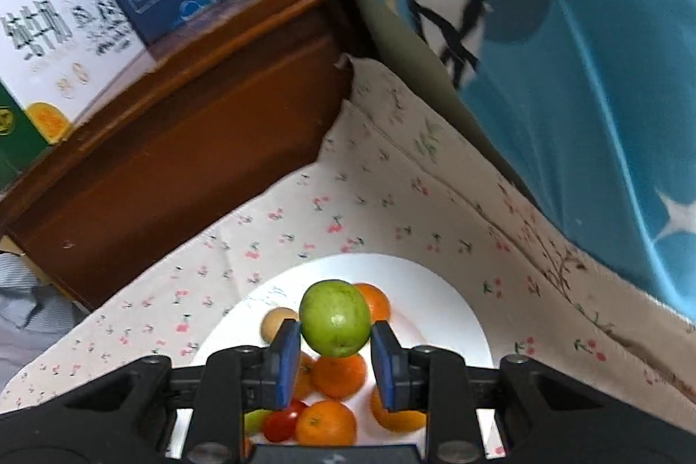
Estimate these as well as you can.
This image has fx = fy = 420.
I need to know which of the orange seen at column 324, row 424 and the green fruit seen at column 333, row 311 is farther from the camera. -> orange
